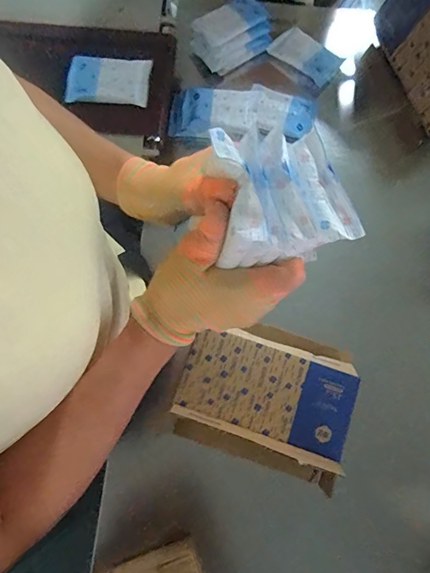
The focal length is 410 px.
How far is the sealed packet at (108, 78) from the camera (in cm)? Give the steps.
Opposite edges: (66, 79), (149, 85)
Real span ≈ 13.7 cm
Span in the image = √((149 - 66)² + (85 - 79)²) = 83 px
Depth = focal length · real span / span in the image = 410 · 13.7 / 83 = 67.7 cm
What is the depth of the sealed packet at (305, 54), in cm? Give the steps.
Opposite edges: (276, 38), (334, 77)
Real span ≈ 13.7 cm
Span in the image = √((334 - 276)² + (77 - 38)²) = 70 px
Depth = focal length · real span / span in the image = 410 · 13.7 / 70 = 80.2 cm
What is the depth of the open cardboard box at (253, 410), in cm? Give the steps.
Opposite edges: (182, 370), (349, 429)
Real span ≈ 26.5 cm
Span in the image = √((349 - 182)² + (429 - 370)²) = 177 px
Depth = focal length · real span / span in the image = 410 · 26.5 / 177 = 61.4 cm
